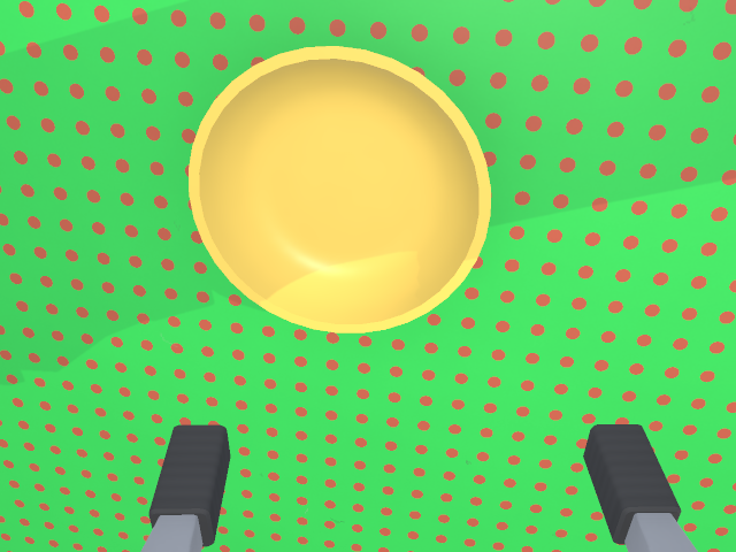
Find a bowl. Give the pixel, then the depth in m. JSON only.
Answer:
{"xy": [339, 189], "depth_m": 0.198}

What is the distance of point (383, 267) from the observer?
0.21 metres

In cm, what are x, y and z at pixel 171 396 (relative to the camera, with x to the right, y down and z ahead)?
(-7.0, 4.3, 24.8)

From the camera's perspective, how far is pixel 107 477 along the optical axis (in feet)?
0.89

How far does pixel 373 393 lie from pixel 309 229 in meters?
0.06

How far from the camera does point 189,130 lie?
200 millimetres

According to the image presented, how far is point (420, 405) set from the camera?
235 millimetres

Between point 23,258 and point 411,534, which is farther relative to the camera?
point 411,534

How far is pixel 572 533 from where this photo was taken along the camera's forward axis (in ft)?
0.83

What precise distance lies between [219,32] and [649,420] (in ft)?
0.58

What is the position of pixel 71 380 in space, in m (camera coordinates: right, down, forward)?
(-0.106, 0.037, 0.250)

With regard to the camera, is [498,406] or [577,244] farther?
[498,406]

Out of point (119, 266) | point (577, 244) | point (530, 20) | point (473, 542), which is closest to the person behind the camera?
point (530, 20)

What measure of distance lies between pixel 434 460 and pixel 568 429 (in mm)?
48

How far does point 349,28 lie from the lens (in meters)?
0.18

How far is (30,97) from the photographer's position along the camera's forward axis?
20.1 centimetres

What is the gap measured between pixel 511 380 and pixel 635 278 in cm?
5.1

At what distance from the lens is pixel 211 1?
0.598 feet
